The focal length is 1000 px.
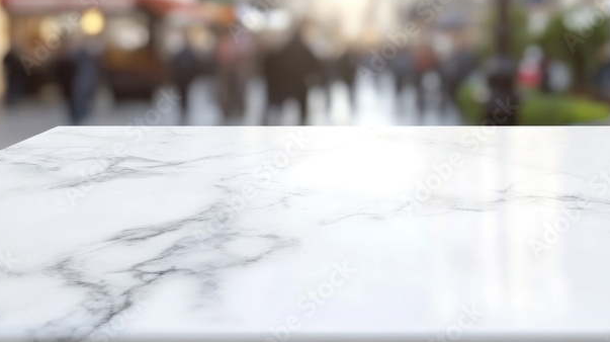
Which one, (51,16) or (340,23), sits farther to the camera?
(51,16)

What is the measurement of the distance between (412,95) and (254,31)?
4.67 metres

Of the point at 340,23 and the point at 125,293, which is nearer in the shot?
the point at 125,293

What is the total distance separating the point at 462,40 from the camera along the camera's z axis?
16.9 metres

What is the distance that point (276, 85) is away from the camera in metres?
11.8

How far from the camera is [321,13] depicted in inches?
667

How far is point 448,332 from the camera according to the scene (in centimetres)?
123

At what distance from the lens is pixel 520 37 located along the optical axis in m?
16.5

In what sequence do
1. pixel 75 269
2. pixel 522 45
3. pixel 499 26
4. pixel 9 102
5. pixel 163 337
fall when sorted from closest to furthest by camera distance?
pixel 163 337 → pixel 75 269 → pixel 499 26 → pixel 522 45 → pixel 9 102

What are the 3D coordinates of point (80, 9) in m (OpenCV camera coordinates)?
(-4.69, -3.37, 21.01)

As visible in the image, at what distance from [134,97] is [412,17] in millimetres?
53166

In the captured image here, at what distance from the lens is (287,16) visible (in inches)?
1365

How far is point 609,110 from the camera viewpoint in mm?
12470

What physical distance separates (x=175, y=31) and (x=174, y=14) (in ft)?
1.48

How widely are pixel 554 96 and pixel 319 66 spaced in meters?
3.97

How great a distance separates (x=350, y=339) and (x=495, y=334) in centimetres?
18

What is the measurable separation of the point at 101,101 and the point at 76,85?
28.3 feet

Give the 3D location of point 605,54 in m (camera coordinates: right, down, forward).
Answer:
(4.76, -1.85, 15.65)

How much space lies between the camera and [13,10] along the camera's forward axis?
21.4 m

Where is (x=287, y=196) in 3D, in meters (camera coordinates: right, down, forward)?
(-0.03, 0.05, 1.99)

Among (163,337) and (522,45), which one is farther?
(522,45)

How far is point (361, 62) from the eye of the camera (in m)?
18.3

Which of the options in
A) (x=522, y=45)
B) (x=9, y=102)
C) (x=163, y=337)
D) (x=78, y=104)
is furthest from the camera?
(x=9, y=102)
